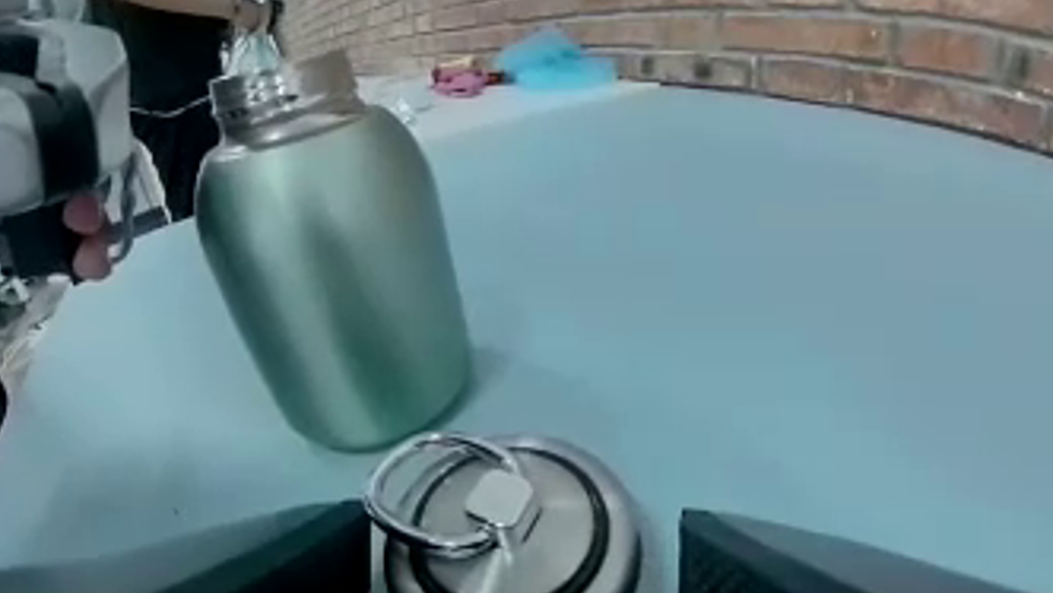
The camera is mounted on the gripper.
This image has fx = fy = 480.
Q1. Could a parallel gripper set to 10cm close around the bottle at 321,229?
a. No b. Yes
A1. b. Yes

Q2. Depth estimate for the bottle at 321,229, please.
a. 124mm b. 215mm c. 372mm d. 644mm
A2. a. 124mm

